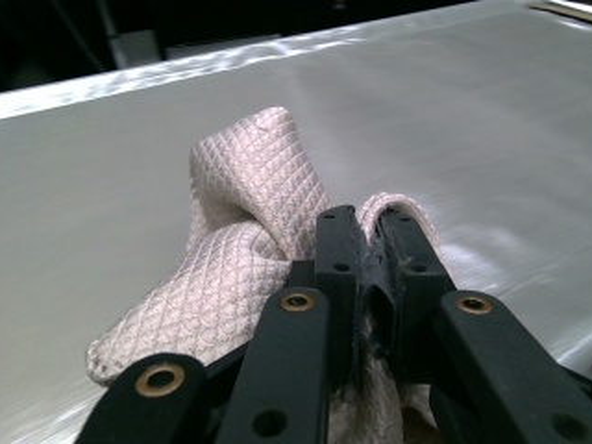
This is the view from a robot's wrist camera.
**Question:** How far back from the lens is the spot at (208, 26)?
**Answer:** 100.6 centimetres

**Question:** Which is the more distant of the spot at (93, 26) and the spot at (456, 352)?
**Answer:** the spot at (93, 26)

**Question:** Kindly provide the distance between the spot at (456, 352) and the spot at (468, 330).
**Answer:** 0.4 centimetres

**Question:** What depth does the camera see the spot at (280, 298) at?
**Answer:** 7.4 centimetres

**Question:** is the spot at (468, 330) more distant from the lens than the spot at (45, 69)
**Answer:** no

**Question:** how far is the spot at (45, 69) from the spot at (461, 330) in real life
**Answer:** 249.0 centimetres

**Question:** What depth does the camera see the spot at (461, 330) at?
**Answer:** 6.4 centimetres

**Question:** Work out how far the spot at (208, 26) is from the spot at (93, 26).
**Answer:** 114.4 centimetres

